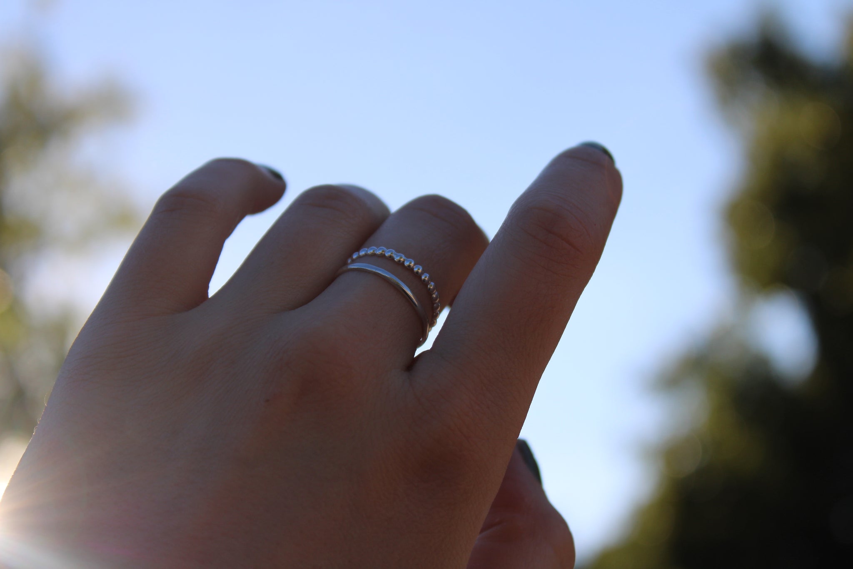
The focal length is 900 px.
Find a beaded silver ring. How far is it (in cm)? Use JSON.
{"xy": [407, 265], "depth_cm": 17.7}
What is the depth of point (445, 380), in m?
0.16
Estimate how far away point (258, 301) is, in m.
0.17
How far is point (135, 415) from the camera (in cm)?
16.2
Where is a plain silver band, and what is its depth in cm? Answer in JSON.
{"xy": [397, 284], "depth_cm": 17.2}
